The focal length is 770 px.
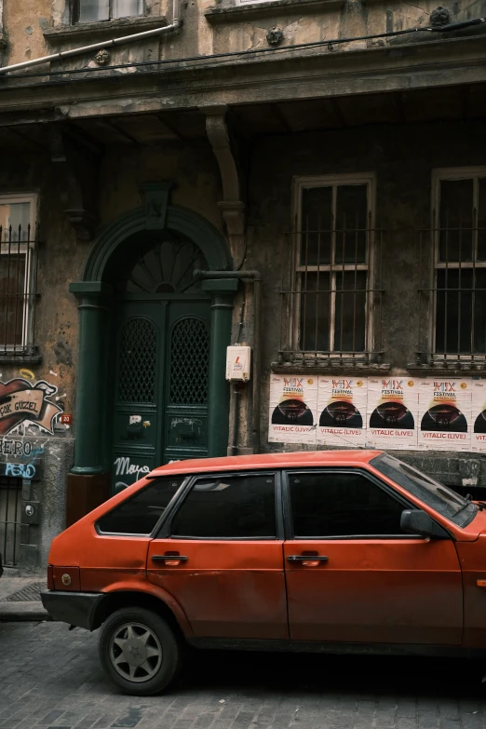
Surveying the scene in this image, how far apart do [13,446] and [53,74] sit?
456 cm

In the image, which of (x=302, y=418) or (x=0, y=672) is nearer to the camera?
(x=0, y=672)

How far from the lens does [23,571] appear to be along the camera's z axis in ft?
31.4

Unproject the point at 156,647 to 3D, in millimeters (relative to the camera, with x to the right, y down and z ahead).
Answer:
(-603, 1983, 5363)

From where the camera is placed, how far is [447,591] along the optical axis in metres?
4.83

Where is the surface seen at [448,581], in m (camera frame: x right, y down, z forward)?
(1.30, 1.37, 4.84)

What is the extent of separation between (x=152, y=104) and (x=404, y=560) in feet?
18.9

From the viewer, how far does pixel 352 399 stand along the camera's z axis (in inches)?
340

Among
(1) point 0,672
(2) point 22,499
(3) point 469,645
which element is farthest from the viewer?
(2) point 22,499

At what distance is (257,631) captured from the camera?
5.15 m

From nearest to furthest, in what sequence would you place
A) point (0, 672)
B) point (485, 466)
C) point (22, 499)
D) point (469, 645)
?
point (469, 645) → point (0, 672) → point (485, 466) → point (22, 499)

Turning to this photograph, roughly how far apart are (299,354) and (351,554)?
419cm

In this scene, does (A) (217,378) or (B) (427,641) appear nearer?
(B) (427,641)

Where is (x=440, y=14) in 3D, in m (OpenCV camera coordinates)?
(1.97, -3.49, 7.64)

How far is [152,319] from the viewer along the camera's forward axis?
989cm

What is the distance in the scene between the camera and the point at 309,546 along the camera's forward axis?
5.11 metres

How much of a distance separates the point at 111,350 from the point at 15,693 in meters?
5.12

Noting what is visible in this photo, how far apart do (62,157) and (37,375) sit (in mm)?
2755

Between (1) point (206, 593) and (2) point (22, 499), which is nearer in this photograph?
(1) point (206, 593)

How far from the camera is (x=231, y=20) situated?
27.9 feet

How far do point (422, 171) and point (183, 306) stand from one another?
332 cm

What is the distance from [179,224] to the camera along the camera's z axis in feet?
31.0

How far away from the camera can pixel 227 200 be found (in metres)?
8.99
